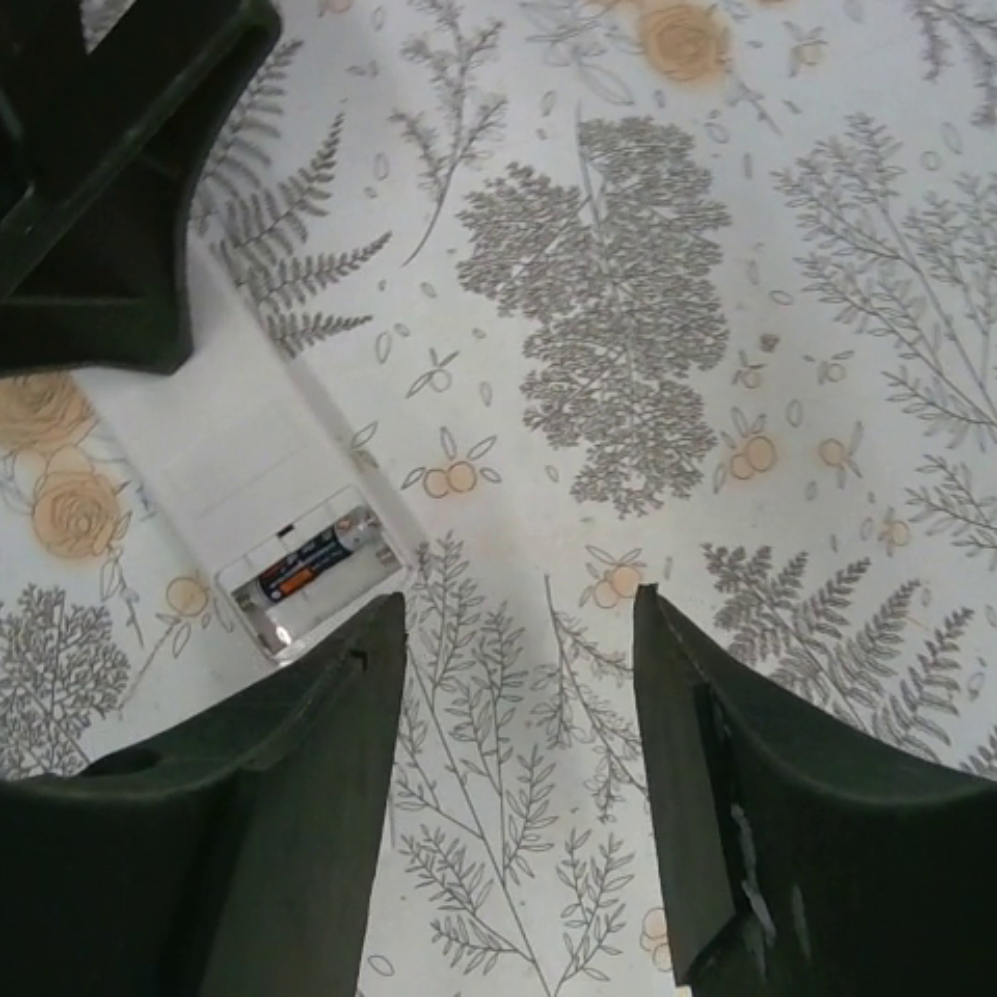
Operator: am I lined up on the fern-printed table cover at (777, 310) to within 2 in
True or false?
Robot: false
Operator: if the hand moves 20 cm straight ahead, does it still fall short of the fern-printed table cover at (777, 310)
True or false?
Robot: false
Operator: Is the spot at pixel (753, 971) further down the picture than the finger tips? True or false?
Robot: true
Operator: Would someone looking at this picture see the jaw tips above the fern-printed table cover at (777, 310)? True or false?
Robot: false
